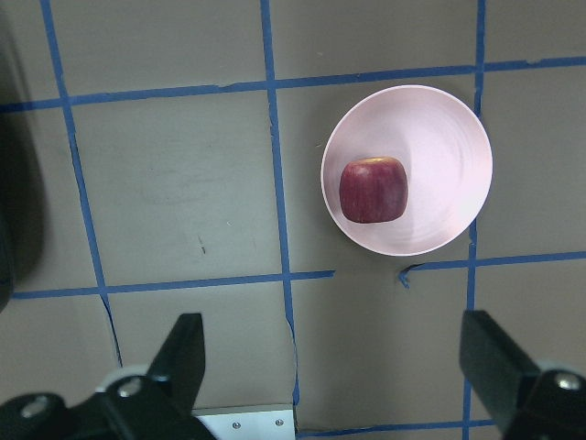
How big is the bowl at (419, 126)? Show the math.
Real size ~ 19.5 cm
Opposite edges: (406, 85), (406, 255)
Size in pixels = 255 - 85 = 170 px
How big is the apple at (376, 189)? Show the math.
Real size ~ 7.1 cm
Opposite edges: (340, 193), (406, 186)
Size in pixels = sqrt((406 - 340)**2 + (193 - 186)**2) = 66 px
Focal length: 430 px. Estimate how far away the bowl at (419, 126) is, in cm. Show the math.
Distance = focal length * real size / size in pixels = 430 * 19.5 / 170 = 49.3 cm
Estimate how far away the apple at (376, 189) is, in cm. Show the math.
Distance = focal length * real size / size in pixels = 430 * 7.1 / 66 = 46.3 cm
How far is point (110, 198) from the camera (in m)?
0.521
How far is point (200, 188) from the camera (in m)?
0.519
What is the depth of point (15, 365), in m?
0.578
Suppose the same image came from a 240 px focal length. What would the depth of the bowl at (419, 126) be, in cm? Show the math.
Distance = focal length * real size / size in pixels = 240 * 19.5 / 170 = 27.5 cm
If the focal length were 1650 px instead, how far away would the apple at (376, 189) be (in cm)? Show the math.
Distance = focal length * real size / size in pixels = 1650 * 7.1 / 66 = 177.5 cm
